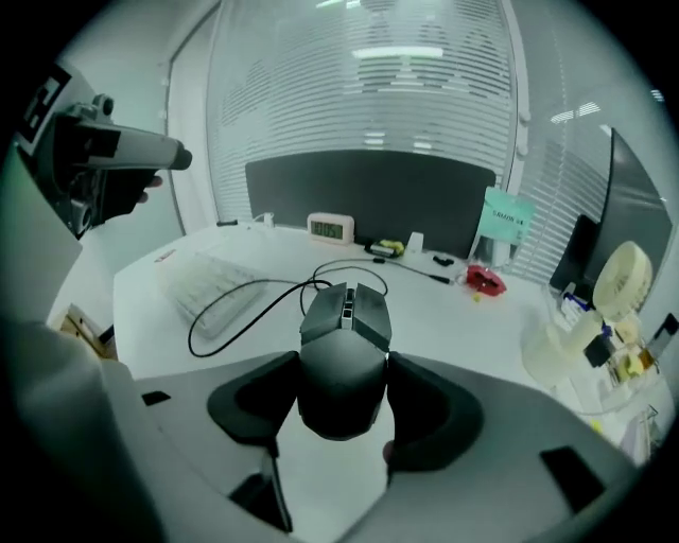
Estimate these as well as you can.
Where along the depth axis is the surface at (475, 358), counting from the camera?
approximately 16.9 centimetres
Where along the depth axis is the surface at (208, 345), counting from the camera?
approximately 17.8 centimetres
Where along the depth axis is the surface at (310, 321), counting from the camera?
approximately 10.5 centimetres
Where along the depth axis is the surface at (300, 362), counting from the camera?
approximately 9.3 centimetres
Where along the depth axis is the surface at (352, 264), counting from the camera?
approximately 37.3 centimetres
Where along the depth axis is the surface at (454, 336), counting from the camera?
approximately 20.4 centimetres
